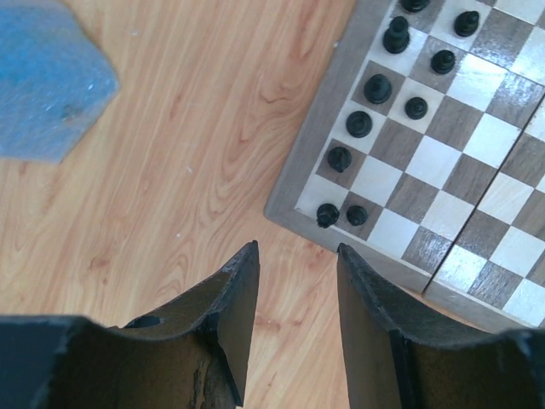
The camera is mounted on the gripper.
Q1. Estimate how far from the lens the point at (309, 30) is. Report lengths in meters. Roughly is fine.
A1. I'd say 0.29 m.

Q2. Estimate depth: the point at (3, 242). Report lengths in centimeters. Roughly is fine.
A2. Approximately 41 cm.

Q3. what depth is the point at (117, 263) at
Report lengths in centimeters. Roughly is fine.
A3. Maybe 38 cm.

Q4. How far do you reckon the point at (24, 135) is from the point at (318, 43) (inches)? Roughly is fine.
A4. It comes to 10 in.

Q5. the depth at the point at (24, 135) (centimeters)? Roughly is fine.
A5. It's 31 cm away.

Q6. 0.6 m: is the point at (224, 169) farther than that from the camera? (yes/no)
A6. No.

